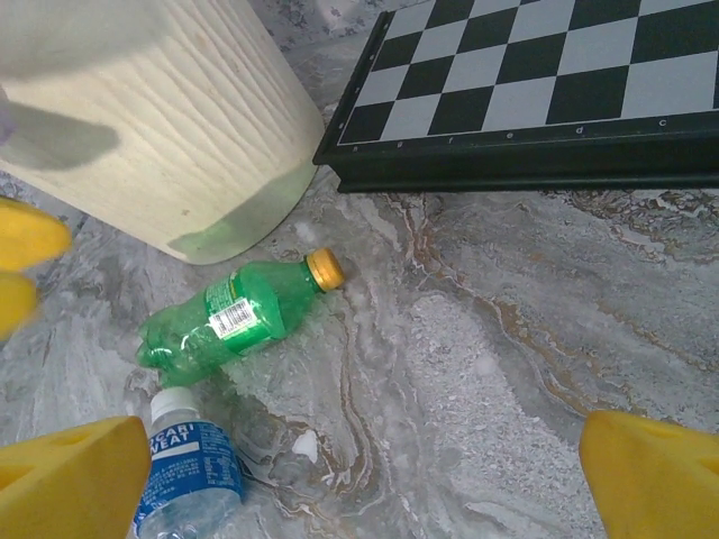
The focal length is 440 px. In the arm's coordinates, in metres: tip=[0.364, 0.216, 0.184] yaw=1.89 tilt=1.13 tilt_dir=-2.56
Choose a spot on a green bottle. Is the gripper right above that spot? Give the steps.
Green bottle: at (230, 318)
Spot straight below the gripper: (529, 511)
Error right in the image: about -0.161 m
Error up in the image: about 0.123 m
Image right, in the arm's axes = (cos(yaw), sin(yaw)) = (cos(1.89), sin(1.89)) = (-0.314, 0.949)
Image up, in the arm's axes = (-sin(yaw), cos(yaw)) = (-0.949, -0.314)
Move = error right * image right + error up * image up = -0.161 * (-0.314, 0.949) + 0.123 * (-0.949, -0.314) = (-0.066, -0.191) m
Goal = tip + move = (0.364, 0.216) + (-0.066, -0.191) = (0.298, 0.025) m
Length of the move = sqrt((-0.066)^2 + (-0.191)^2) = 0.202 m
Lined up (within 0.02 m)? 0.202 >= 0.02, so no
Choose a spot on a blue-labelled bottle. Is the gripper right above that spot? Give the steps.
Blue-labelled bottle: at (185, 473)
Spot straight below the gripper: (529, 511)
Error right in the image: about -0.180 m
Error up in the image: about 0.026 m
Image right, in the arm's axes = (cos(yaw), sin(yaw)) = (cos(1.89), sin(1.89)) = (-0.314, 0.949)
Image up, in the arm's axes = (-sin(yaw), cos(yaw)) = (-0.949, -0.314)
Move = error right * image right + error up * image up = -0.180 * (-0.314, 0.949) + 0.026 * (-0.949, -0.314) = (0.032, -0.179) m
Goal = tip + move = (0.364, 0.216) + (0.032, -0.179) = (0.396, 0.037) m
Length of the move = sqrt(0.032^2 + (-0.179)^2) = 0.182 m
Lined up (within 0.02 m)? 0.182 >= 0.02, so no
